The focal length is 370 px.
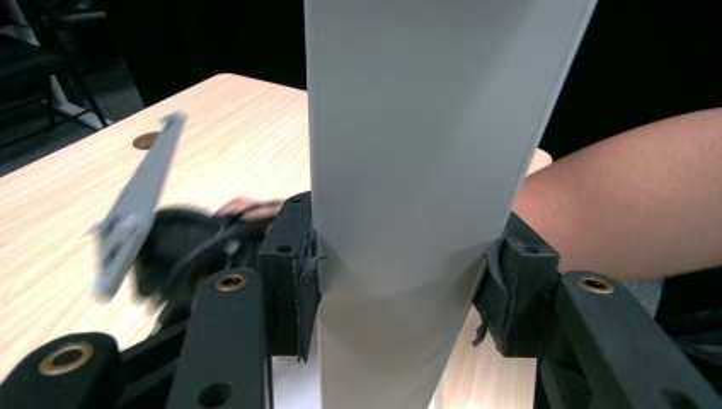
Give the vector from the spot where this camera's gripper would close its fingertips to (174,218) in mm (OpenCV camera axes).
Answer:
(-104, 0, 73)

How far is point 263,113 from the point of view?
58.1 cm

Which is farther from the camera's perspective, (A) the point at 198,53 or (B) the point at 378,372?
(A) the point at 198,53

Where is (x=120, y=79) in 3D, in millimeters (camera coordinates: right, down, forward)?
(-1330, -692, 2021)

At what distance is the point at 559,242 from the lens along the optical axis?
22.1 cm

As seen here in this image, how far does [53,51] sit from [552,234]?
5.525ft

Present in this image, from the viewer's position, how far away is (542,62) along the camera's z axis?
57 mm

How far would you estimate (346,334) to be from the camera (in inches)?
4.16

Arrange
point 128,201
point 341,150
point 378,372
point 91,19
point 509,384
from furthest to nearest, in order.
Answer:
1. point 91,19
2. point 509,384
3. point 128,201
4. point 378,372
5. point 341,150

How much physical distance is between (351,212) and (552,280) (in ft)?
0.145

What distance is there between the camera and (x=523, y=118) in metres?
0.063

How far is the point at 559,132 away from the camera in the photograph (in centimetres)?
102.6

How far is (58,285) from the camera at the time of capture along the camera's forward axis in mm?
322

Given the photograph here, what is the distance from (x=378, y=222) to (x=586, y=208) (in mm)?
188

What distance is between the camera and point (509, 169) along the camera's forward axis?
6.9cm

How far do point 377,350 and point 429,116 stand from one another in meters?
0.076

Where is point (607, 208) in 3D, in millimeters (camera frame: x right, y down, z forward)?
(141, 2, 211)

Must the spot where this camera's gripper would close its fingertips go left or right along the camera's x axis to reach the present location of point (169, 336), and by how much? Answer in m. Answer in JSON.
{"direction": "left", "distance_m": 0.045}

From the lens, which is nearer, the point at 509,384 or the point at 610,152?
the point at 610,152

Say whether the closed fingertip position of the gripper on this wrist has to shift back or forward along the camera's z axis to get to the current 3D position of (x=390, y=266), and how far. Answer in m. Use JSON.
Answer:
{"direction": "back", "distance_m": 0.028}

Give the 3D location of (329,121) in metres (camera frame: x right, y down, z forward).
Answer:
(-0.006, -0.015, 0.066)

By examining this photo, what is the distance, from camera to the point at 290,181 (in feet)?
1.477

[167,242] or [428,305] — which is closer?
[428,305]

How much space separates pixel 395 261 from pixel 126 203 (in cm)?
15.3

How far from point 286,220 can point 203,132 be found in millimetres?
500

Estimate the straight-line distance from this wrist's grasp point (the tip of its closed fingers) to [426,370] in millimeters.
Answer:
51

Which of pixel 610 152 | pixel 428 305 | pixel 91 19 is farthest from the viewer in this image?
pixel 91 19
